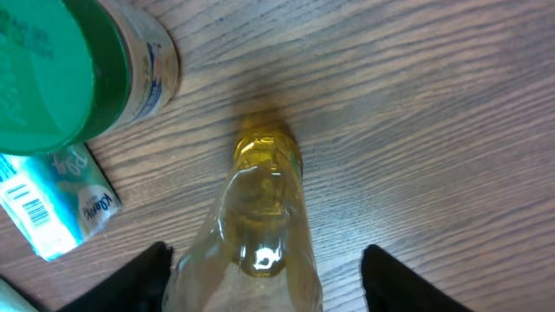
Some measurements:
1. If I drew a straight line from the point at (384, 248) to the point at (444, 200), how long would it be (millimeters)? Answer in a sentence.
The segment joining the point at (384, 248) and the point at (444, 200) has a length of 54 mm.
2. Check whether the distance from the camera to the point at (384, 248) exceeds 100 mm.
yes
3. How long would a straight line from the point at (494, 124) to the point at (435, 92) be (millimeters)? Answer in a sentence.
The 3D distance between the point at (494, 124) and the point at (435, 92) comes to 45 mm.
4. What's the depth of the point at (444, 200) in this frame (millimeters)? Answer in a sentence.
Looking through the camera, the point at (444, 200) is about 195 mm away.
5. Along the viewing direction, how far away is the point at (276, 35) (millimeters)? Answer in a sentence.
Seen from the camera, the point at (276, 35) lies at a depth of 165 mm.
